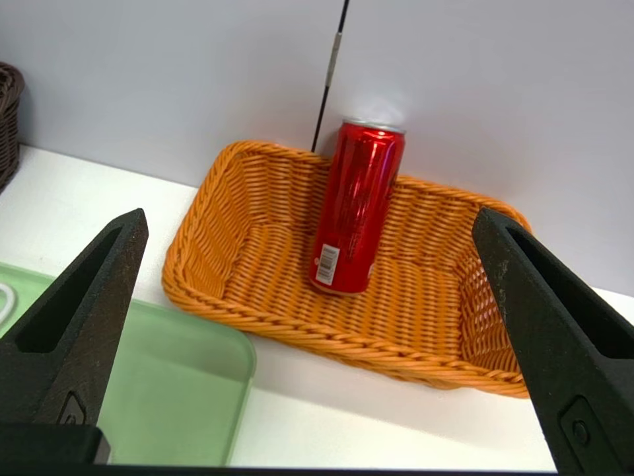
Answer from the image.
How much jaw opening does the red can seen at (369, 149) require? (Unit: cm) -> 5.4
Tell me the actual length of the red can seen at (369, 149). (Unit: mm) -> 147
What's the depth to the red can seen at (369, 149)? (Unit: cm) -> 34.2
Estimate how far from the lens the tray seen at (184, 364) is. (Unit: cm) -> 36.2
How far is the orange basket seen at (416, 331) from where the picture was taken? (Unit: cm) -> 39.5
